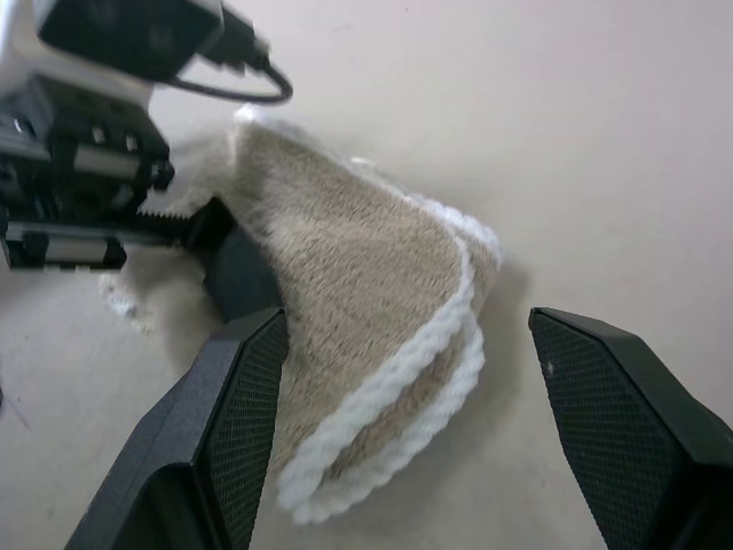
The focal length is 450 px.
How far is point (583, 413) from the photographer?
8.0 centimetres

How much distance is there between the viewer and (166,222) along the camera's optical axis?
0.18m

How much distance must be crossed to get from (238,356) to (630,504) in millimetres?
64

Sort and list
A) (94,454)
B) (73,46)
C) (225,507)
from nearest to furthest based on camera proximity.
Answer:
(225,507) → (73,46) → (94,454)

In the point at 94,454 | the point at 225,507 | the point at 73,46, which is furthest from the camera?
the point at 94,454

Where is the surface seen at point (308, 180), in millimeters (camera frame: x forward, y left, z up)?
(192, 21, 40)

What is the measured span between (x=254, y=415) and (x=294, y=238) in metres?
0.11

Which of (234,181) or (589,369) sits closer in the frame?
(589,369)

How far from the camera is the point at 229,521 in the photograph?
0.06 m

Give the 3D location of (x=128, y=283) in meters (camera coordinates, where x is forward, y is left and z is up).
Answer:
(0.197, 0.101, -0.004)

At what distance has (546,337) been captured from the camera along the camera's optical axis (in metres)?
0.10

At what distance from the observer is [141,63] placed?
148mm

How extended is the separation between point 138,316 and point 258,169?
0.08 metres

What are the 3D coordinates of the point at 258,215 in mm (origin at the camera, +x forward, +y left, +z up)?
(193, 43, 25)

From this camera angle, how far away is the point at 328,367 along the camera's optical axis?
145 millimetres

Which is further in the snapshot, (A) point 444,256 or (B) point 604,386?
(A) point 444,256

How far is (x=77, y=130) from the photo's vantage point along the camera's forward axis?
0.14 meters

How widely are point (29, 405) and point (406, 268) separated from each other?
18.1 centimetres

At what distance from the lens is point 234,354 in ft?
0.24

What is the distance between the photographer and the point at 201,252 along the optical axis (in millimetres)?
189

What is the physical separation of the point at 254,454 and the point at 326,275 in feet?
0.31

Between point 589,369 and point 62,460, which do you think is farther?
point 62,460
